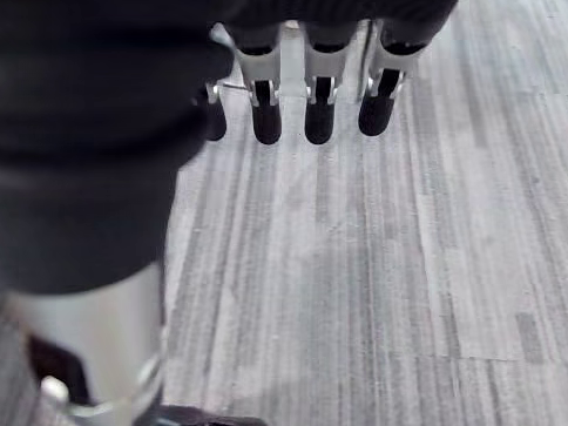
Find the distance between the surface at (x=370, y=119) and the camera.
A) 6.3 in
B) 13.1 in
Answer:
A
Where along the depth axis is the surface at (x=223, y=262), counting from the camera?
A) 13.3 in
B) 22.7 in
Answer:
B
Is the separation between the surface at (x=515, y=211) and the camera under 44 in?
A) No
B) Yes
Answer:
B
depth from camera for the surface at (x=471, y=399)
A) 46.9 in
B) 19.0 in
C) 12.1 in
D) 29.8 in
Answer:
B
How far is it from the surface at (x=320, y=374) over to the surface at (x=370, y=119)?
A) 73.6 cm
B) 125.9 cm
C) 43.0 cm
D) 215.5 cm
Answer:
C
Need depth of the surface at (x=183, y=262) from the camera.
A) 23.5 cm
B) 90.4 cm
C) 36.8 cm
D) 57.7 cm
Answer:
D
